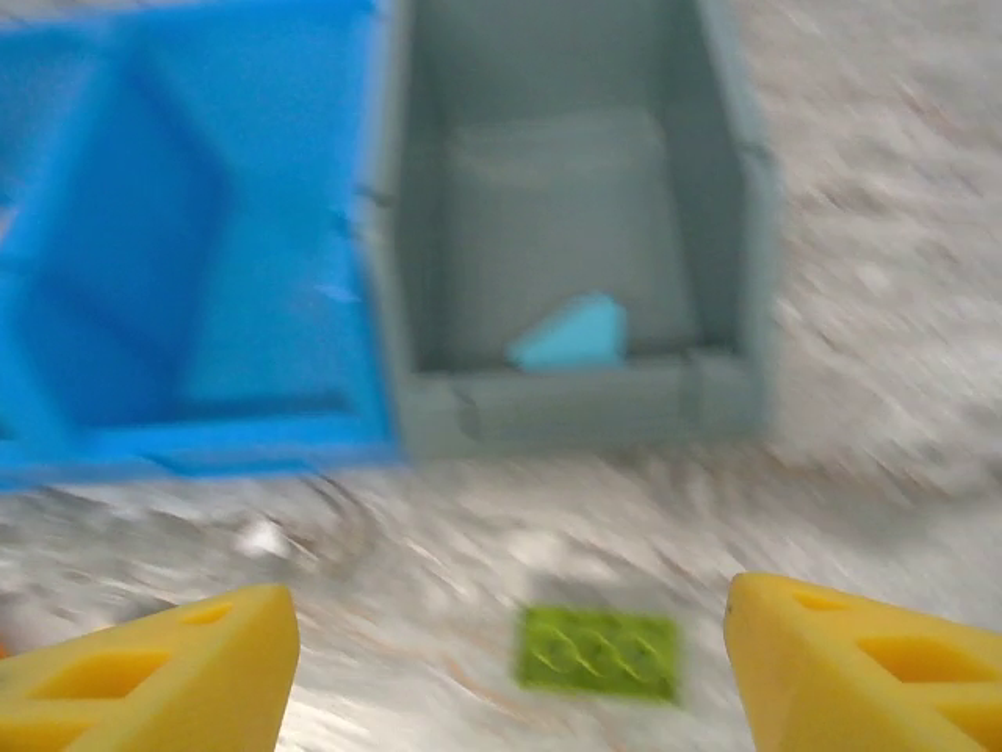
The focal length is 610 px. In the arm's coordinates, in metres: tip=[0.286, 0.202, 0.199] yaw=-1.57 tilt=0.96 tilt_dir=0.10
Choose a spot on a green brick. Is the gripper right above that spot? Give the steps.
Green brick: pixel (600, 650)
Spot straight below the gripper: (574, 672)
Offset right in the image ≈ 0.011 m
Offset up in the image ≈ 0.008 m
Image right, in the arm's axes = (cos(yaw), sin(yaw)) = (cos(-1.57), sin(-1.57)) = (0.001, -1.000)
Image up, in the arm's axes = (-sin(yaw), cos(yaw)) = (1.000, 0.001)
Move = offset right × image right + offset up × image up = 0.011 × (0.001, -1.000) + 0.008 × (1.000, 0.001) = (0.008, -0.011) m
Goal = tip + move = (0.286, 0.202) + (0.008, -0.011) = (0.294, 0.191) m
Length of the move = √(0.008² + (-0.011)²) = 0.014 m
Lined up (within 0.02 m)? 0.014 < 0.02, so yes
